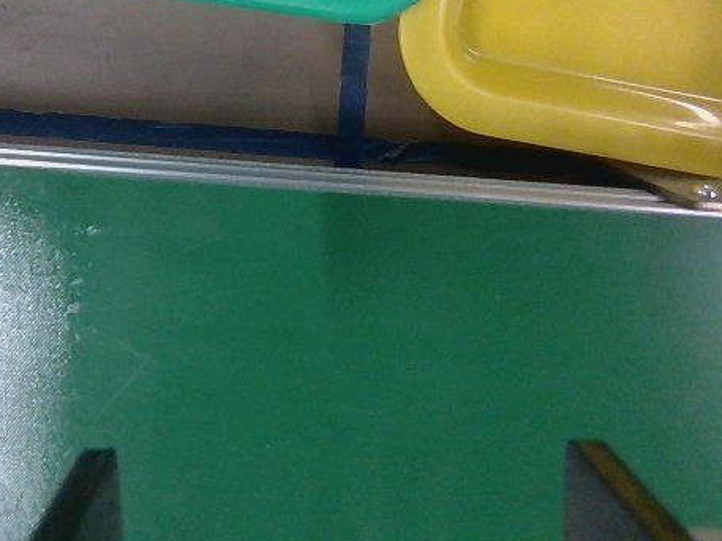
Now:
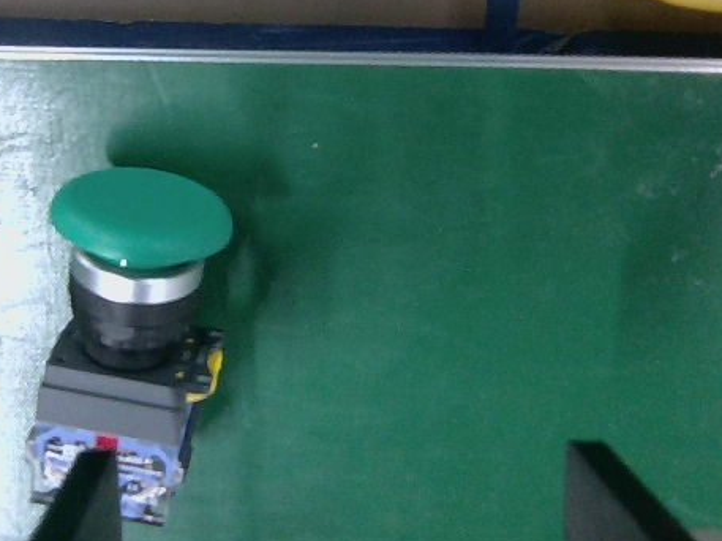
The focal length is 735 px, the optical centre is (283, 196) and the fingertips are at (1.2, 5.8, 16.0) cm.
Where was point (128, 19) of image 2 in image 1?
[42, 111]
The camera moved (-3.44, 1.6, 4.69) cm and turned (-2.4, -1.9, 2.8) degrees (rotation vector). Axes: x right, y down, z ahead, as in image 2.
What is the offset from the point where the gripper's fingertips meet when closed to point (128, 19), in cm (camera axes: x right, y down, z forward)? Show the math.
In image 1: (42, 111)
Lens distortion: small
Without the rotation = (42, 111) rotated by (2.4, 1.9, -2.8) degrees = (63, 92)
Shift in y = 92 - 19 = 73 px
Pixels from centre = 92 - 196 = -104 px
Depth = (focal length * move down - pixels from centre * move ahead) / shift = (735 * 1.6 - (-104) * 4.69) / 73 = (1176 - (-487.76)) / 73 = 1663.76 / 73 = 22.8 cm
Right of the camera = (x - centre x) * depth / focal length = (128 - 283) * 22.8 / 735 = -4.8 cm
Down from the camera = (y - centre y) * depth / focal length = (19 - 196) * 22.8 / 735 = -5.5 cm
Offset = (right, down, depth) - fingertips = (-4.8, -5.5, 22.8) - (1.2, 5.8, 16.0) = (-6.0, -11.3, 6.8) cm
Is that point where the fingertips would close? no
